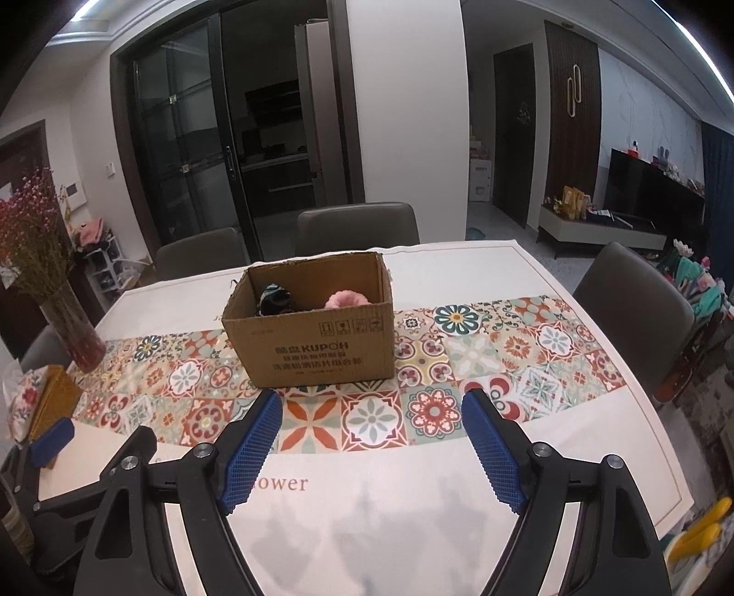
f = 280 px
(1) Give me the difference in range between pixel (397, 122) and the brown cardboard box near (317, 344), the first being farther. I need it in m.
Solution: 0.8 meters.
(2) Please compare pixel (431, 228) and pixel (279, 139) and say which is nearer to the camera.
Solution: Pixel (431, 228).
(3) Pixel (568, 232) or pixel (408, 220): which one is farther away from the camera?
Solution: Pixel (568, 232).
(4) From this vantage point, how far off is pixel (265, 210), in m?
Solution: 3.4 meters.
(5) How far is pixel (603, 277) from me, looking through this camera, in m?
Solution: 0.6 meters.
(6) need distance the brown cardboard box near (317, 344) to pixel (265, 210)
I need it in m.
Solution: 3.6 meters.
